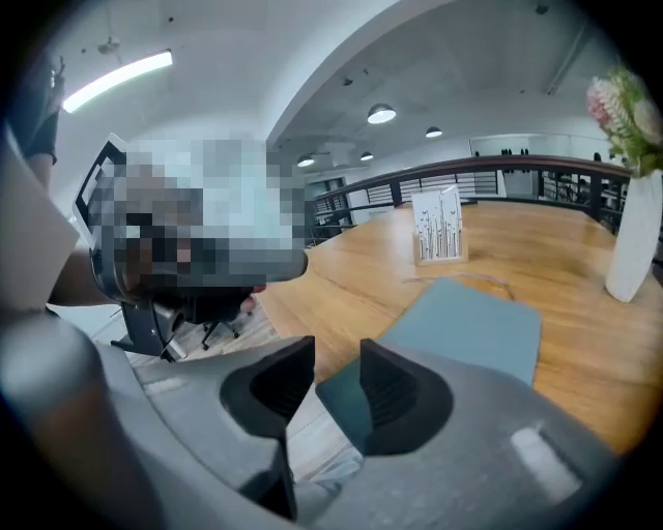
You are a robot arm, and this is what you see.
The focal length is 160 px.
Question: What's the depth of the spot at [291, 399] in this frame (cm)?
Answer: 7.0 centimeters

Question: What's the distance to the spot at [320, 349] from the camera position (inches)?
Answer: 7.2 inches

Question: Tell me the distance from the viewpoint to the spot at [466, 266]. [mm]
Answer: 235 millimeters

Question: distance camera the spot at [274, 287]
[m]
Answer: 0.376 meters

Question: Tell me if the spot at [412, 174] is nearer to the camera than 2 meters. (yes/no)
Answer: yes

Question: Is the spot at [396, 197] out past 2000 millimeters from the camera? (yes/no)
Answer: no

